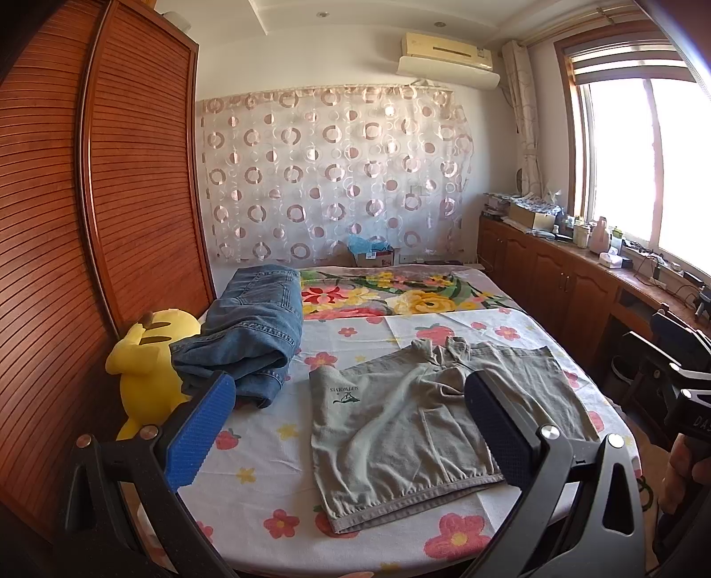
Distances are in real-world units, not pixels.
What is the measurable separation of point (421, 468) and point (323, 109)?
2232 millimetres

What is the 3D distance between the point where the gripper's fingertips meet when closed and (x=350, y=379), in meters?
0.280

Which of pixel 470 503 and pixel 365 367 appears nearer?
pixel 470 503

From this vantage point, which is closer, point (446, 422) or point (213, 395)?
point (213, 395)

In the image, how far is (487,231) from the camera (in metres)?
2.074

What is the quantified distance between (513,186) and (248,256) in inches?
96.41

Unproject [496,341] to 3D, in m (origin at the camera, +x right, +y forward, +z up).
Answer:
(0.282, 0.465, -0.079)

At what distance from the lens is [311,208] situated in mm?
2060

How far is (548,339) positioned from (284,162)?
2048mm

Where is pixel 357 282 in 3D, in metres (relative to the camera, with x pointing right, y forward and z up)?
(0.050, 1.427, 0.092)

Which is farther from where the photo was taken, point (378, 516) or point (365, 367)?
point (365, 367)

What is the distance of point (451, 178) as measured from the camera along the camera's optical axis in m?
1.999

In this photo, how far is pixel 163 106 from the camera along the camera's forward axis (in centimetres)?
70.6

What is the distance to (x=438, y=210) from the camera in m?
2.111

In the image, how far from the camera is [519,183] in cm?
188.7

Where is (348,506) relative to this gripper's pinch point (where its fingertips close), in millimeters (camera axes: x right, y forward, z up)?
(0, 79, -163)

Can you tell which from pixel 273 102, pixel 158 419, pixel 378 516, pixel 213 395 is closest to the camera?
pixel 213 395

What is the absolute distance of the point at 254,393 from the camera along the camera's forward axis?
1.040 ft

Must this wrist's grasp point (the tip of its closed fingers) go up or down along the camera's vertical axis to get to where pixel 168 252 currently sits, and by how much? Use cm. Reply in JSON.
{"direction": "up", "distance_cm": 22.2}

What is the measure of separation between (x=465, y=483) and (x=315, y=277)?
1.313m

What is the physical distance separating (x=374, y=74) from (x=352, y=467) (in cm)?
241.9

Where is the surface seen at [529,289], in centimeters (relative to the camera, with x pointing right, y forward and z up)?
(125.1, 159.9, 7.4)

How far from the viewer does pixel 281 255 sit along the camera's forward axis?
7.192 ft

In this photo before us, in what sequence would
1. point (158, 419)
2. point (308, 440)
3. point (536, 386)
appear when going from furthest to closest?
point (158, 419) → point (536, 386) → point (308, 440)

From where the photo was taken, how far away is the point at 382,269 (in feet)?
5.209

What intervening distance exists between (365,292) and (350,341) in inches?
33.11

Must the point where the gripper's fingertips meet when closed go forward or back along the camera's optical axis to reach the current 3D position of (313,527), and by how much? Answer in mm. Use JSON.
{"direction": "forward", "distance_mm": 64}
